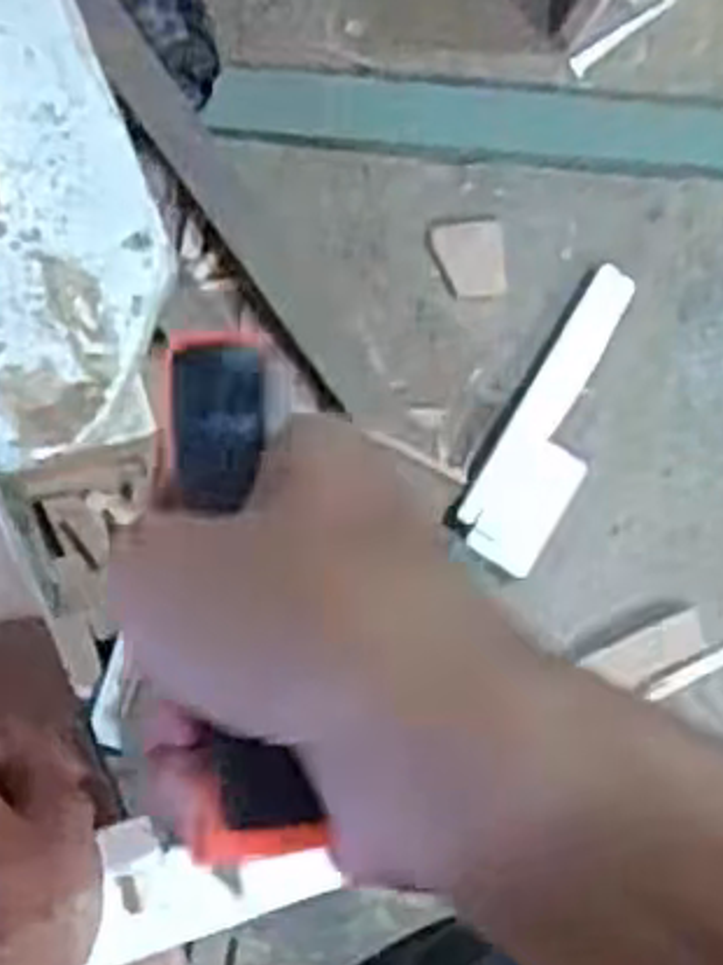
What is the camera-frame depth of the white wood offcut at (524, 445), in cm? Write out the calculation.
Opposite edges: (635, 283), (478, 557)
Physical size across the line of sight ≈ 27.8 cm
Size in the image = sqrt((635 - 478)^2 + (557 - 283)^2) = 316 px
Focal length ≈ 1440 px
Depth = focal length * physical size / size in the image = 1440 * 27.8 / 316 = 126.7 cm
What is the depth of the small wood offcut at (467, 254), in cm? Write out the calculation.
Opposite edges: (467, 219), (467, 300)
Physical size across the line of sight ≈ 7.3 cm
Size in the image = 300 - 219 = 81 px
Depth = focal length * physical size / size in the image = 1440 * 7.3 / 81 = 129.8 cm
